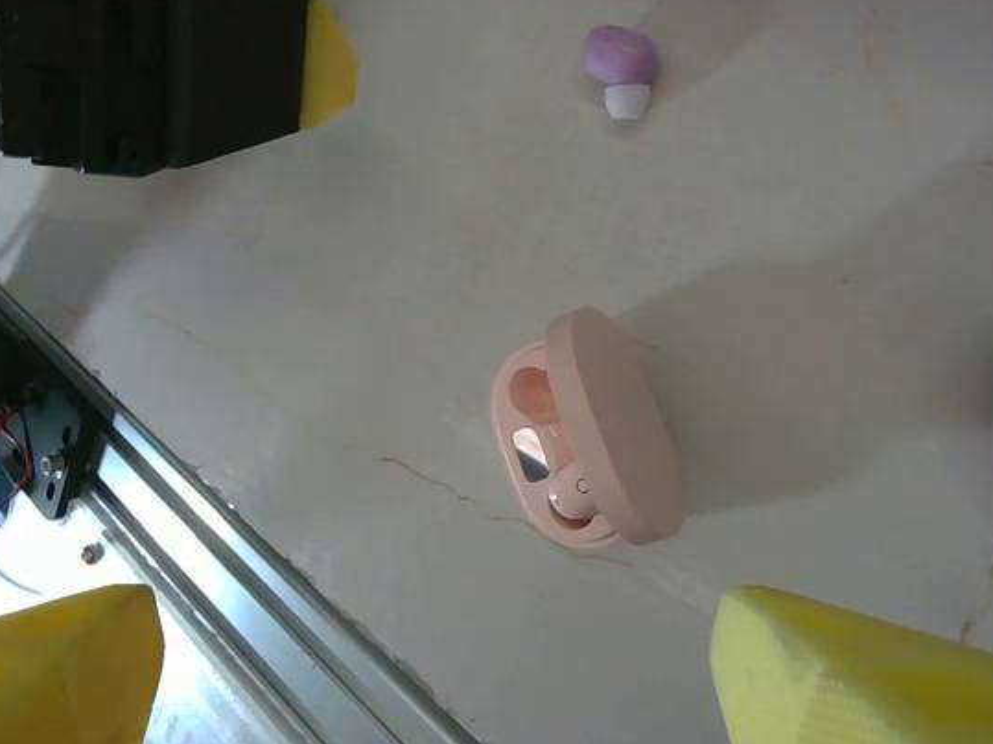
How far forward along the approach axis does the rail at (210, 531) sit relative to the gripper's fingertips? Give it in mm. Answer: That'd be 183mm.
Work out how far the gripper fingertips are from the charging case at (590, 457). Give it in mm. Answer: approx 77mm
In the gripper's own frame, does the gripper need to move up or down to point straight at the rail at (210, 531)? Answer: You'd move down.
